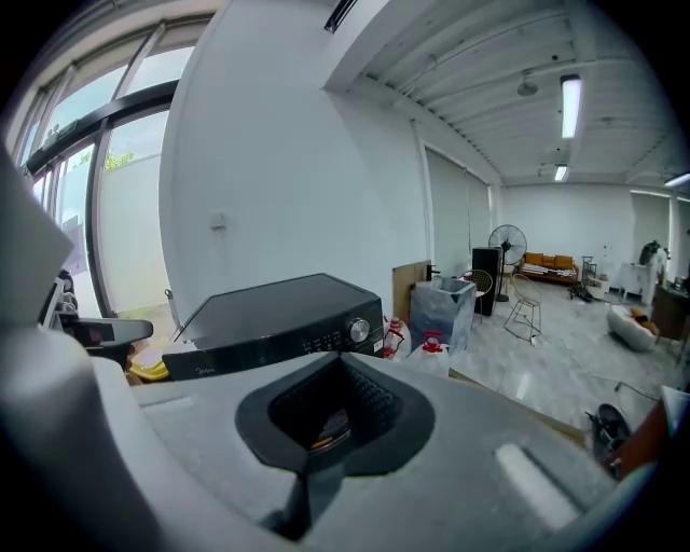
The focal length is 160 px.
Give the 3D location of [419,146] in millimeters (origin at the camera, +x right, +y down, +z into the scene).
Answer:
(877, -1432, 1475)

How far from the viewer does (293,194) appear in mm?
975

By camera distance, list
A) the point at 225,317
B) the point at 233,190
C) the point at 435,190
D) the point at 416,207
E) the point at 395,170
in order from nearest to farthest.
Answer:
the point at 225,317 → the point at 233,190 → the point at 395,170 → the point at 416,207 → the point at 435,190

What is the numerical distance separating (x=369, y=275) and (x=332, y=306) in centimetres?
96.8

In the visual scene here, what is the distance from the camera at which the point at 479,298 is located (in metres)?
2.018

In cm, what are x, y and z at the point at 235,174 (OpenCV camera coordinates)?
(-65.2, -58.7, 78.4)

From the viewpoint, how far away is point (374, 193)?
1.279m

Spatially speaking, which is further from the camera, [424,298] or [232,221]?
[424,298]

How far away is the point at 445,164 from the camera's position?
2059 mm

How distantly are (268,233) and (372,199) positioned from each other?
0.861 metres

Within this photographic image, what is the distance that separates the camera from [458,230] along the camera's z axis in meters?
2.360

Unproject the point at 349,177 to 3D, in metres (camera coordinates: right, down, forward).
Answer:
(0.050, -0.727, 1.151)

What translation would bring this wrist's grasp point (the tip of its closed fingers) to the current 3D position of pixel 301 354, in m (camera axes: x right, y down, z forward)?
(-0.090, 0.139, 0.235)

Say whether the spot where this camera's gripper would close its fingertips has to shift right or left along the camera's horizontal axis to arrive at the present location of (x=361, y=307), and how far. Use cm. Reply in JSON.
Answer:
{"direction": "right", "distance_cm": 5.5}

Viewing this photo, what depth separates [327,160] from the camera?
3.426 feet

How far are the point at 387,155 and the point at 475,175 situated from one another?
296.0cm

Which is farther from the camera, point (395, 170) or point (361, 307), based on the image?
point (395, 170)

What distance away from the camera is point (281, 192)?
3.078 feet

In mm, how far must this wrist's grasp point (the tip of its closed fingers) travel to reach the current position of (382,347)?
434

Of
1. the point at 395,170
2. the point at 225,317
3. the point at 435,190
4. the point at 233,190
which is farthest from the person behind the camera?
the point at 435,190

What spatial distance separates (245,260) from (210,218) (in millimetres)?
327

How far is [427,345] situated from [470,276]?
6.824 feet

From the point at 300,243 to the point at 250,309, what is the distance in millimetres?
672

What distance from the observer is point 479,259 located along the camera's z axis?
203.5 cm

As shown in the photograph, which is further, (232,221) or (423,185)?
(423,185)

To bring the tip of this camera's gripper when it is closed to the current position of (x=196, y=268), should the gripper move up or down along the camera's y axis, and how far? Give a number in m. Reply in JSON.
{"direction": "up", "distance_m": 0.065}

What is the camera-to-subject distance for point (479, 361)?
1244mm
